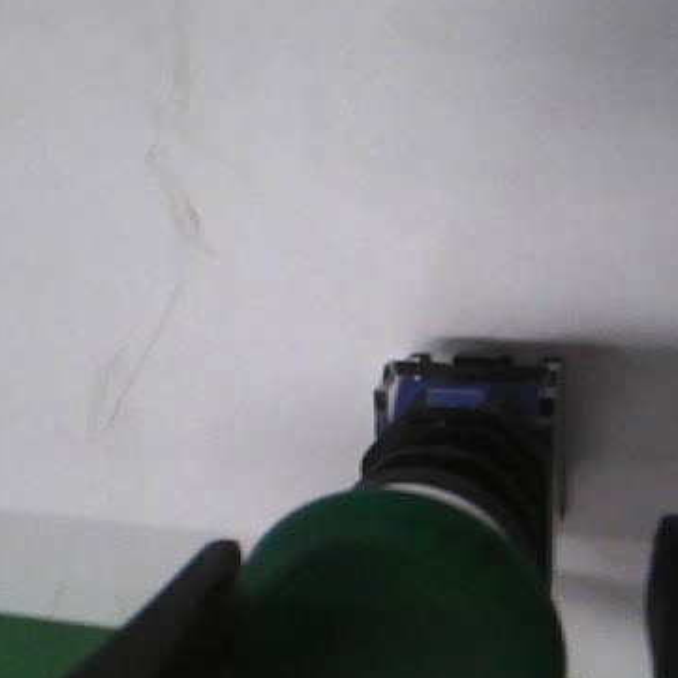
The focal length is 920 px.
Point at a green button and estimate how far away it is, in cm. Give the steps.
Location: (400, 656)
Endpoints: (237, 648), (562, 648)
Span in pixels = 562 − 237 = 325 px
Physical span ≈ 3.7 cm
Distance from the camera = focal length × physical span ÷ span in pixels = 920 × 3.7 ÷ 325 = 10.5 cm
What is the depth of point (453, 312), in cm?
17.1
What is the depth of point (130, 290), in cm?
18.3
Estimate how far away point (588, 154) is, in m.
0.161
